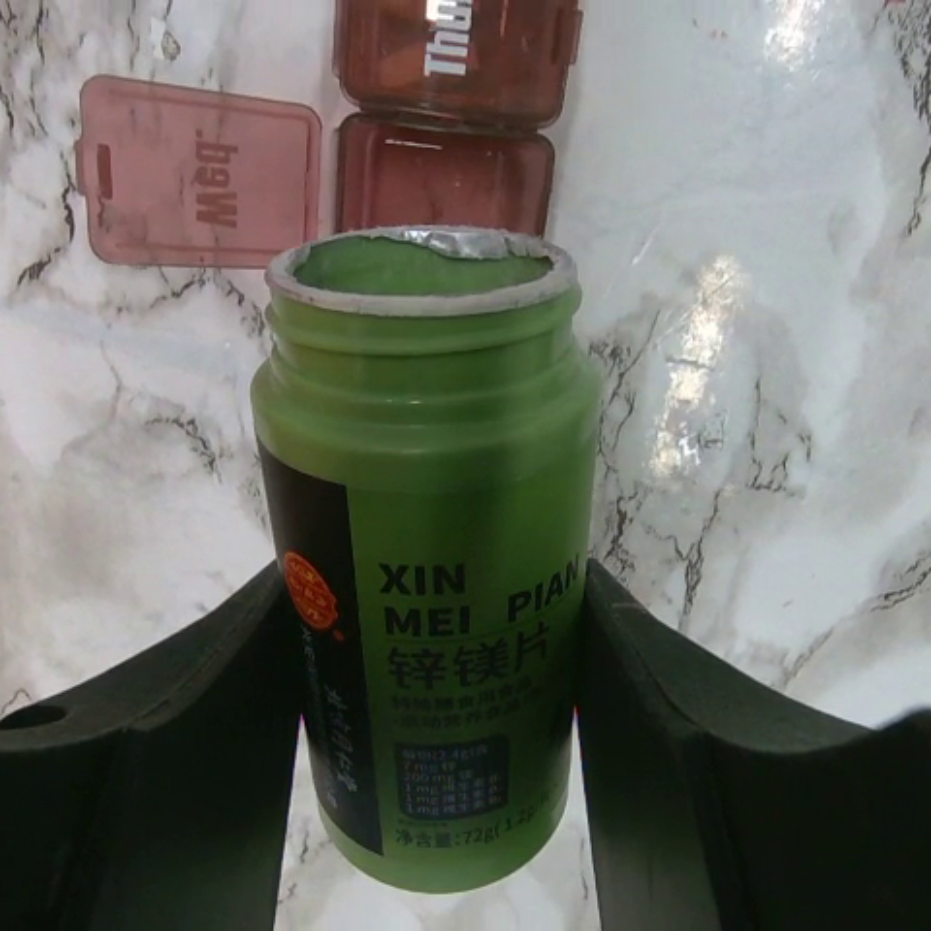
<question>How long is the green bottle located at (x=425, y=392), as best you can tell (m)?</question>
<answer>About 0.109 meters</answer>
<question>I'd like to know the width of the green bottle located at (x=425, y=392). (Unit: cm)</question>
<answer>About 4.4 centimeters</answer>
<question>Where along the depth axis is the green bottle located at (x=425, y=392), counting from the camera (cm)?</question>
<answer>About 8.8 centimeters</answer>
